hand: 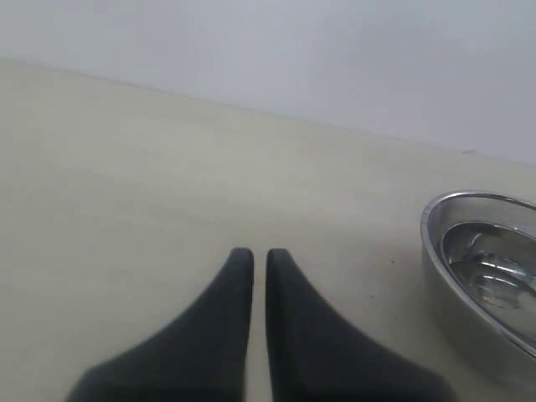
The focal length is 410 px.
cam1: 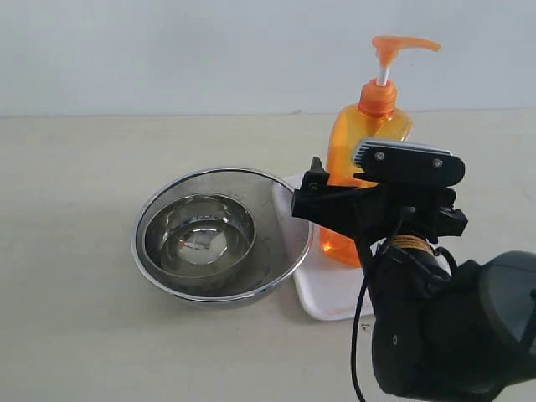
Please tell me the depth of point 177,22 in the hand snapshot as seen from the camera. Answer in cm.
63.4
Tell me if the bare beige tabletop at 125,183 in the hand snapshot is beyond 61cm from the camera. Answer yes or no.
No.
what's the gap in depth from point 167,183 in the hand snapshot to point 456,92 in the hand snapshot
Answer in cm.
18.3
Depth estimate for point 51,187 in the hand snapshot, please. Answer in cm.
42.2
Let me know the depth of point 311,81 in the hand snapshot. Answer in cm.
66.5
